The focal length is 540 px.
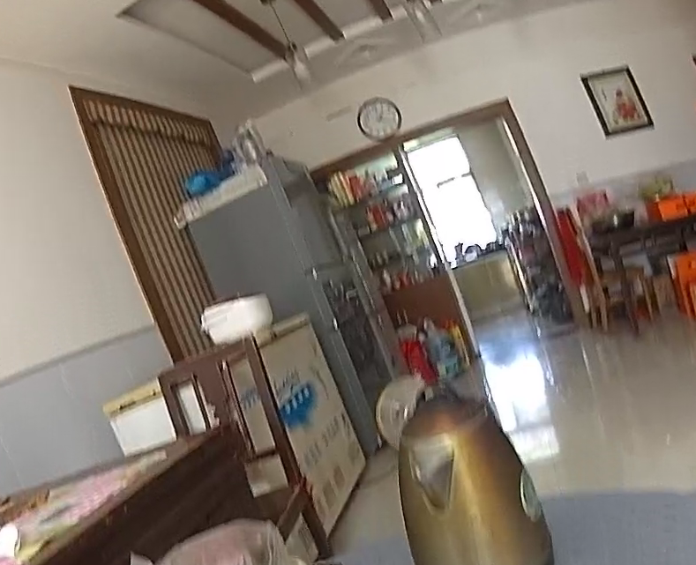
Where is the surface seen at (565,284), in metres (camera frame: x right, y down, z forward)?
(1.788, -0.068, 4.286)

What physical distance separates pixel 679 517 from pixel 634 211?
370.9cm

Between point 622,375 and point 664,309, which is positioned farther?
point 664,309

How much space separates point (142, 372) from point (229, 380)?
851mm

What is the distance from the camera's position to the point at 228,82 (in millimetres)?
3844

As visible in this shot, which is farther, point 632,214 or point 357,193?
point 357,193

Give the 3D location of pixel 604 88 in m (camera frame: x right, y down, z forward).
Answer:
(2.096, -1.772, 4.021)

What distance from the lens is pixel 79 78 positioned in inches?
105.36

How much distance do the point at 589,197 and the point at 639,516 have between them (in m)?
4.059

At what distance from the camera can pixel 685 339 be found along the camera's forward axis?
118.34 inches

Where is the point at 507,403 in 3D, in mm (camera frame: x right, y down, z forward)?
(944, 674, 3040)

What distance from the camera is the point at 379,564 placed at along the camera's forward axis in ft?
2.085

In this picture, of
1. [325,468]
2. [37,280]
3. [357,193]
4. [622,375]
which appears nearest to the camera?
[37,280]

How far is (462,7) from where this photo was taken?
3.782 meters

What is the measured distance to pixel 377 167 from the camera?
4697 mm

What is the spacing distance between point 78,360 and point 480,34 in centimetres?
398.6

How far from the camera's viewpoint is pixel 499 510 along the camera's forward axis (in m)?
0.466

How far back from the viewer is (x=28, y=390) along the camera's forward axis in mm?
1670

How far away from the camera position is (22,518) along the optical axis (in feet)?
2.556

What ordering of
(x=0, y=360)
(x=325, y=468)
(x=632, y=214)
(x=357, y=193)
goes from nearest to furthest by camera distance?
(x=0, y=360)
(x=325, y=468)
(x=632, y=214)
(x=357, y=193)

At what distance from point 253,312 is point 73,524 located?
1768mm

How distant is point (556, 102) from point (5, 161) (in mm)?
3919

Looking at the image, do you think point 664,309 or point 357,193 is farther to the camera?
point 357,193
